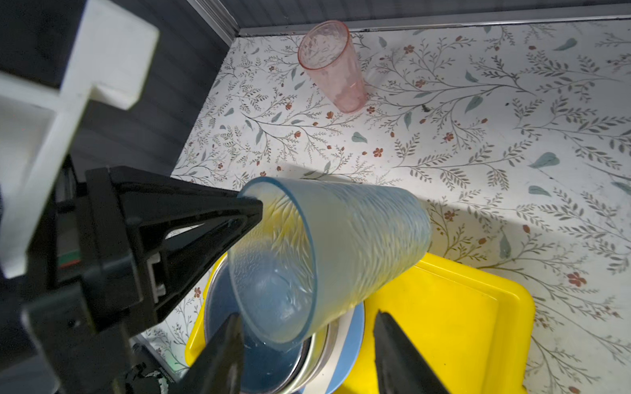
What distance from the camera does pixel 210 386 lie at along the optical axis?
65mm

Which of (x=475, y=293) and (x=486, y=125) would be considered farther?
(x=486, y=125)

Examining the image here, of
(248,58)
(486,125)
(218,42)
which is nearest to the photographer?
(486,125)

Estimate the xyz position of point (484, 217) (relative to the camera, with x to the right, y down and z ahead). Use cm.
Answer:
(22.2, 2.3, 36.4)

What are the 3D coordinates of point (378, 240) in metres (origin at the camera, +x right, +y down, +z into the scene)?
(0.037, 0.023, 0.163)

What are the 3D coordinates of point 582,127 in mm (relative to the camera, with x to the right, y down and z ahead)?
(335, -83, 341)

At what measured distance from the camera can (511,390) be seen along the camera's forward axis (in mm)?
241

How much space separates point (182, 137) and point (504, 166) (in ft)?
2.42

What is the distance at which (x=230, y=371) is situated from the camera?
7.0 centimetres

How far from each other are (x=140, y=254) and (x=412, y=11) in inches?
23.43

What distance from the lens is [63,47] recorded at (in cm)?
7.5

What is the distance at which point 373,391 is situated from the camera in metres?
0.37

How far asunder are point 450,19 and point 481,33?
0.214 feet

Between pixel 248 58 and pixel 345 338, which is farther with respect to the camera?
pixel 248 58

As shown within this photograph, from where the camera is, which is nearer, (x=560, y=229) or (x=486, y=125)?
(x=560, y=229)

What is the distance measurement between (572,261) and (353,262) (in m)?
0.32

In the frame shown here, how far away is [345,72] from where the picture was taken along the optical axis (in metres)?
0.39

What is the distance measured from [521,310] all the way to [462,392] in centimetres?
13.9

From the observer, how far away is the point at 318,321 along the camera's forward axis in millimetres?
130

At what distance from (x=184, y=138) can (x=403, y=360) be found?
31.52 inches

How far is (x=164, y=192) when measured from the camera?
0.14 m

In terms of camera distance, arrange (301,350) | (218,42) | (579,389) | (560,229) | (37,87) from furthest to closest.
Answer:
(218,42) → (560,229) → (579,389) → (301,350) → (37,87)

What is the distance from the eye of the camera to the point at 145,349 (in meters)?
0.56
